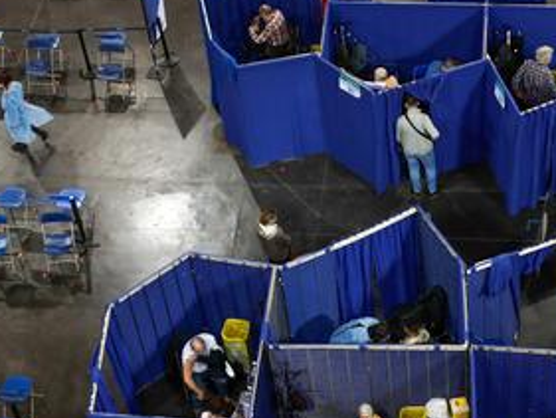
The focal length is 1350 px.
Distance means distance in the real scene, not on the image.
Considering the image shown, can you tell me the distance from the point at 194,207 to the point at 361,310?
3454 millimetres

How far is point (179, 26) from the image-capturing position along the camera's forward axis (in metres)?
21.1

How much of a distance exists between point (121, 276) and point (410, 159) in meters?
3.98

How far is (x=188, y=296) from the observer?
15.4 m

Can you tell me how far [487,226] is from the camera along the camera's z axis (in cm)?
1747

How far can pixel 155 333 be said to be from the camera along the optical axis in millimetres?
15544

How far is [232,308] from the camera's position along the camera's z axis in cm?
1563

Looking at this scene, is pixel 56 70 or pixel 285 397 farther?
pixel 56 70

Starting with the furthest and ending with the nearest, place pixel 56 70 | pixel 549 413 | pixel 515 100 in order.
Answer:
pixel 56 70, pixel 515 100, pixel 549 413

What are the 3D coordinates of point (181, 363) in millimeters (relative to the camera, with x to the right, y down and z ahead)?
(-1103, 1769, 15651)

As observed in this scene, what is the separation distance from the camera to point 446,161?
59.4 feet

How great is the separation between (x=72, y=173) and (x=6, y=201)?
153cm

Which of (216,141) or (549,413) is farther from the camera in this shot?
(216,141)

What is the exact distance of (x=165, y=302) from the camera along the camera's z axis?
1529 cm

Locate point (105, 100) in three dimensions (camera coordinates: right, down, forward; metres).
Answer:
(-2.49, -1.58, 20.05)

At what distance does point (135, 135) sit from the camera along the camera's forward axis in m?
19.5

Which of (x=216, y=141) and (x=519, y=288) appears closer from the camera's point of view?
(x=519, y=288)

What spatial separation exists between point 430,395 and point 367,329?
1.17 meters

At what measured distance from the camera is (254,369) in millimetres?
14161

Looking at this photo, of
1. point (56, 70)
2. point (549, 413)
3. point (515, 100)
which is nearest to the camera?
point (549, 413)

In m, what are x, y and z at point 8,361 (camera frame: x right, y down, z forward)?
(-3.22, 1.84, 16.67)

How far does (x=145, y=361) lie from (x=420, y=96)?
15.8ft

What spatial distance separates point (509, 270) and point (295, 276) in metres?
2.36
